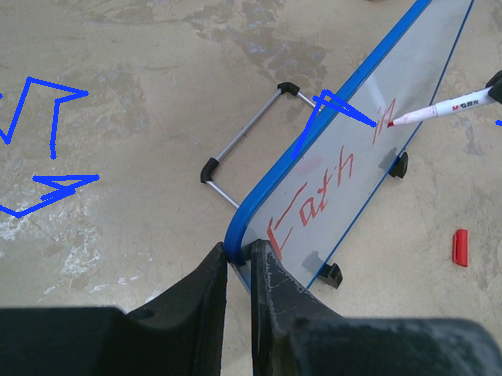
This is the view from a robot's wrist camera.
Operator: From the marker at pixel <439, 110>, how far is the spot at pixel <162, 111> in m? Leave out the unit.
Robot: 0.251
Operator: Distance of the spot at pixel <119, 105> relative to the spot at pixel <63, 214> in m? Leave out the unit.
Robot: 0.116
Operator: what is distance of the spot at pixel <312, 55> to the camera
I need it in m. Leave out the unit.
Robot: 0.402
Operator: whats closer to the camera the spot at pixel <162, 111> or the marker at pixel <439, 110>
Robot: marker at pixel <439, 110>
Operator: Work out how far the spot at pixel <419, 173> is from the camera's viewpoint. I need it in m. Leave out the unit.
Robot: 0.389
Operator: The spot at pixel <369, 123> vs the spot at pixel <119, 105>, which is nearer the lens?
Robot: spot at pixel <369, 123>
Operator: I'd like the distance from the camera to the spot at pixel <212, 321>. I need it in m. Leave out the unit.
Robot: 0.065
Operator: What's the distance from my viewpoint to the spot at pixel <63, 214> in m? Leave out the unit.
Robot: 0.299
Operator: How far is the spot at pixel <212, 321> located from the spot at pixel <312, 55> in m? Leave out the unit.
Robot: 0.393
